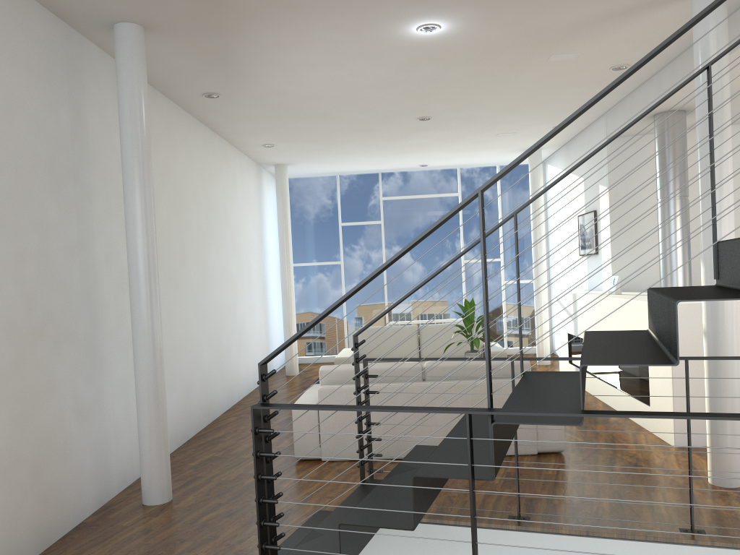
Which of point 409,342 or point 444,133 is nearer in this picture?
point 444,133

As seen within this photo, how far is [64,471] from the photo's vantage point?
2.92 meters

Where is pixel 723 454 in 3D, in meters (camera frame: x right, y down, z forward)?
(1.69, 0.77, 3.07)

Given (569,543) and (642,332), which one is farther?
(569,543)

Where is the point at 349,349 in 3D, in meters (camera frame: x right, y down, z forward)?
(-0.21, 0.57, 6.61)

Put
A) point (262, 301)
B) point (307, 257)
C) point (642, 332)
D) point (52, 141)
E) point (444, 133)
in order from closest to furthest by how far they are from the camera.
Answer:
point (642, 332) → point (52, 141) → point (444, 133) → point (262, 301) → point (307, 257)

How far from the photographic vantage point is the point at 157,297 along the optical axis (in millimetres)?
3247

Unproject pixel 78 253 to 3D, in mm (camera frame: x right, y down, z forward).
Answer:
(-1427, -201, 3136)

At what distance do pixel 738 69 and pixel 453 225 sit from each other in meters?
4.59

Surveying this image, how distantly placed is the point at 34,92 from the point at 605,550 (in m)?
3.13

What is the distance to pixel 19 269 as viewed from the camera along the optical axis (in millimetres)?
2655

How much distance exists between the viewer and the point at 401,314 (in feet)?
27.1

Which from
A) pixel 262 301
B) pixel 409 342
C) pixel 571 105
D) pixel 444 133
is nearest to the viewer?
pixel 571 105

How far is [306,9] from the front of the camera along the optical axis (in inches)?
122

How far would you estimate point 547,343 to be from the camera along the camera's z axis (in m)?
7.15

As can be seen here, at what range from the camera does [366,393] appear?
9.87 ft

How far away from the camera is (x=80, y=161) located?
10.5 ft

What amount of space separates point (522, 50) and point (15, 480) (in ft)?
11.3

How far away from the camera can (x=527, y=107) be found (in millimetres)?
5226

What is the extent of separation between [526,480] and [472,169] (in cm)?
552

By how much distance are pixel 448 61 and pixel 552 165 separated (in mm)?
4058

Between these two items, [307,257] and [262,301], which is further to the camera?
[307,257]

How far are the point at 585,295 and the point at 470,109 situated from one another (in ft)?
6.05
